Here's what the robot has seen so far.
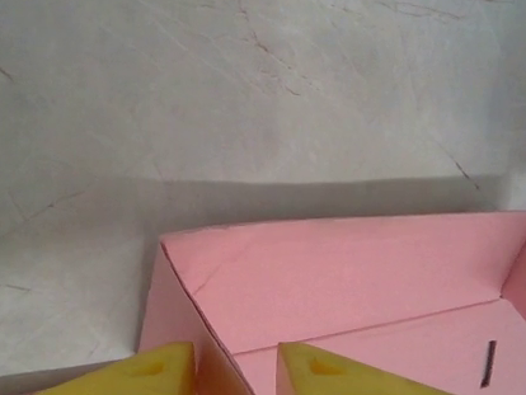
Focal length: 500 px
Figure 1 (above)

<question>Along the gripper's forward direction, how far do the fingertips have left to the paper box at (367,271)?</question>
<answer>59 millimeters.</answer>
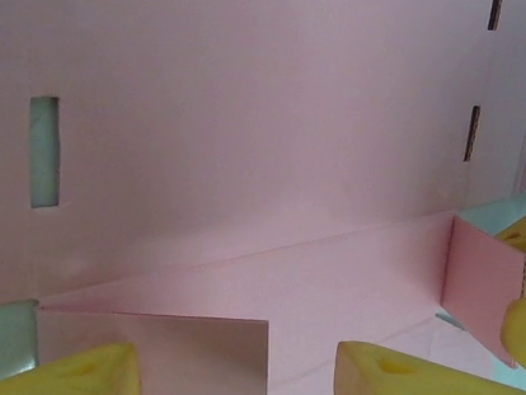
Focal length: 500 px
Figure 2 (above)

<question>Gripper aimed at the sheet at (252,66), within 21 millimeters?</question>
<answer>No.</answer>
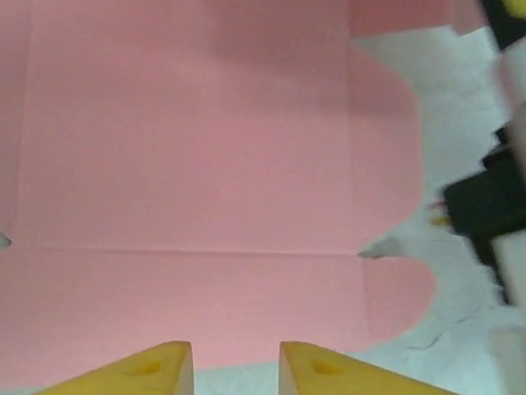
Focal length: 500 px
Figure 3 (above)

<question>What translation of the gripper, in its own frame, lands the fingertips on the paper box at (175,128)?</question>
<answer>21 millimeters to the left, 9 millimeters up, 104 millimeters forward.</answer>
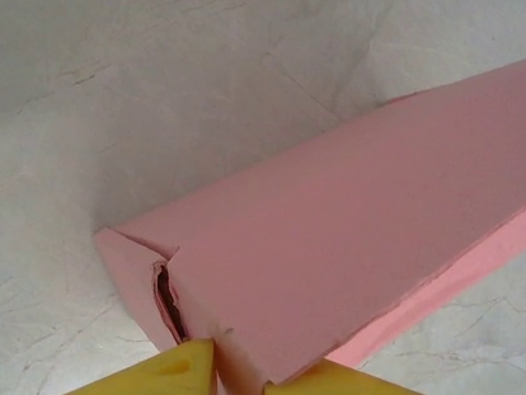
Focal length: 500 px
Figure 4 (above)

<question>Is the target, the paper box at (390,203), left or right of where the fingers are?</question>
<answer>Right.</answer>
